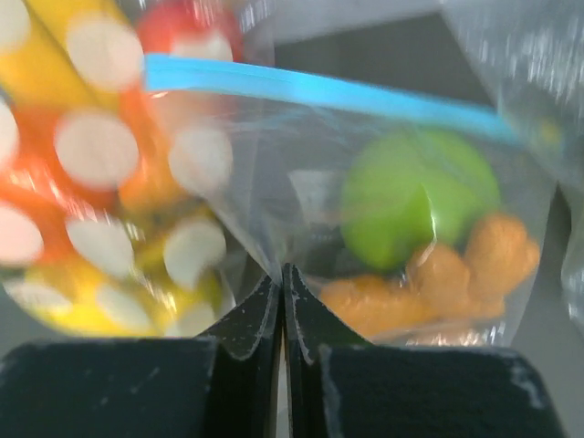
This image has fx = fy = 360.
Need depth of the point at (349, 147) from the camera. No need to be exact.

21 cm

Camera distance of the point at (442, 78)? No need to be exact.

23 cm

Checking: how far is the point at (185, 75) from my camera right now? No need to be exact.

14 cm

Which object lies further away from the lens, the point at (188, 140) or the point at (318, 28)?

the point at (318, 28)

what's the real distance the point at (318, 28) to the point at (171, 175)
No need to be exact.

16 cm

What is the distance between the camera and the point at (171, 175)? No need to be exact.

15 cm

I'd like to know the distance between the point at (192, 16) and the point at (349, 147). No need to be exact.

11 cm

